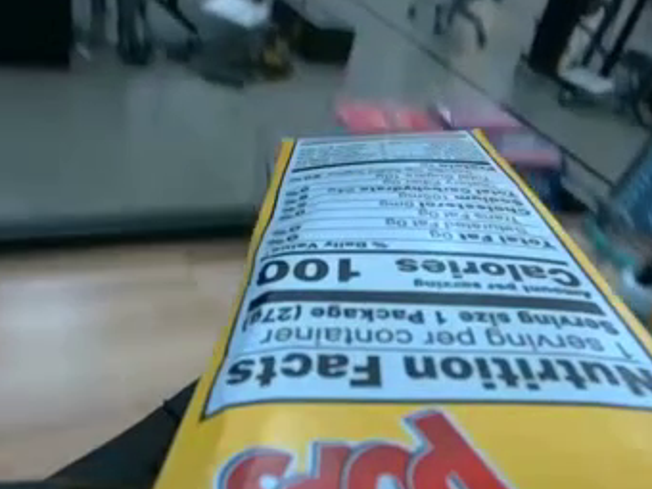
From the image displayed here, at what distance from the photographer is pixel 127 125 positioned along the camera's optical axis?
2.318 m

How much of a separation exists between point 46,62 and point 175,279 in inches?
94.41

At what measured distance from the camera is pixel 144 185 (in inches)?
80.02

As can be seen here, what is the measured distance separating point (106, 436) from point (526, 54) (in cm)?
414.6

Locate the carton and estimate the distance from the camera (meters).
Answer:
[432, 415], 0.052 meters

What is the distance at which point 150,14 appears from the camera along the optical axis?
10.323 feet

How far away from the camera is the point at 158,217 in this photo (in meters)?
0.461

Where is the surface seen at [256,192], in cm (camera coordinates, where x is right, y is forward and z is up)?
(-24.5, 219.6, 18.2)

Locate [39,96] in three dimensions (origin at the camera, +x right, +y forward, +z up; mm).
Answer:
(-1057, 2308, 545)

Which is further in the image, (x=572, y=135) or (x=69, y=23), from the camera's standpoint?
(x=572, y=135)

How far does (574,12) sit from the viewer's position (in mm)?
3653

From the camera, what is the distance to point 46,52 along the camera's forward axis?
2.455 m

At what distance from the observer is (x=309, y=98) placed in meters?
2.980

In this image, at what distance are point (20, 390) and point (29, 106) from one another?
2.193 metres

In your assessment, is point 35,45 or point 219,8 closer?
point 35,45

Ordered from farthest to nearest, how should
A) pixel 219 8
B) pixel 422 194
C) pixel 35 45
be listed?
pixel 219 8
pixel 35 45
pixel 422 194

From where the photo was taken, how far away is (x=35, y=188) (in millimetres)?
1866
